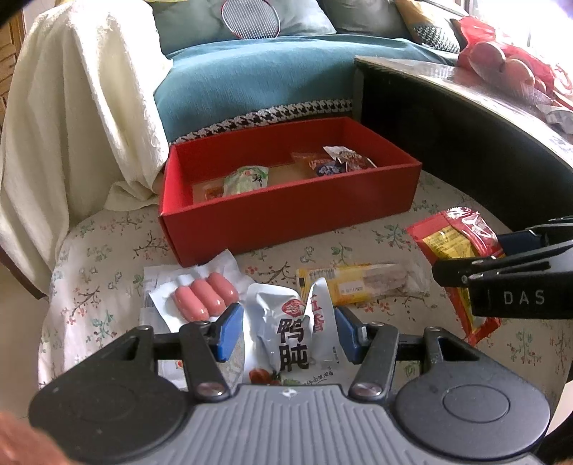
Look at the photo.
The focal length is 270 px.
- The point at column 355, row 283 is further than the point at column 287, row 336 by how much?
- 9.5 centimeters
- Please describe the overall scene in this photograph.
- A black gripper reaches over a surface covered with a floral-patterned cloth, on which several packets lie around an open red box that holds a few more packets. Behind the box is a blue-covered seat with cushions, and a cream cloth is draped at the left.
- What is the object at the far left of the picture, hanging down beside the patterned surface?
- It is a draped cream-coloured cloth.
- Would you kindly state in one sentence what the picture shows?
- The picture shows a black gripper above a floral-patterned surface with assorted packets and an open red box.
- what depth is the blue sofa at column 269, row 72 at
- 33.9 centimeters
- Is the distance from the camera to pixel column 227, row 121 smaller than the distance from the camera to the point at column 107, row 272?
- no
